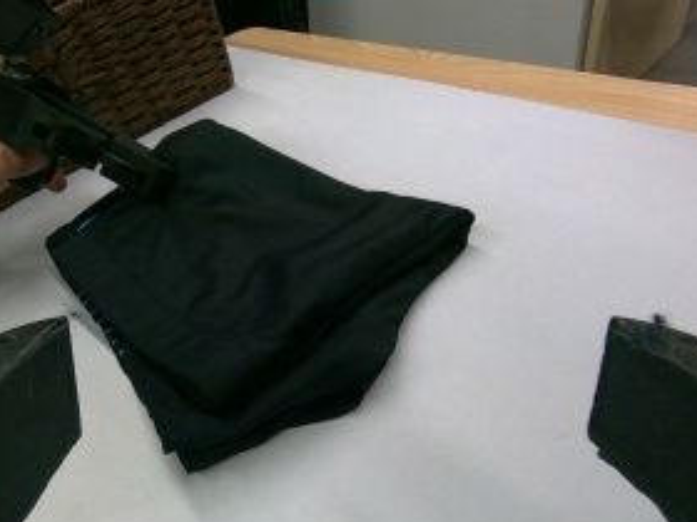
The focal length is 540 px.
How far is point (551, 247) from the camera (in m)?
0.263
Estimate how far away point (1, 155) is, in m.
0.289
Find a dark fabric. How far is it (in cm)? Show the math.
Location: (250, 279)
Endpoints: (117, 357), (391, 195)
Span in pixels = sqrt((391 - 117)^2 + (357 - 195)^2) = 318 px
Real span: about 16.1 cm
Distance = focal length * real span / span in pixels = 540 * 16.1 / 318 = 27.3 cm
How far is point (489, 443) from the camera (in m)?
0.198
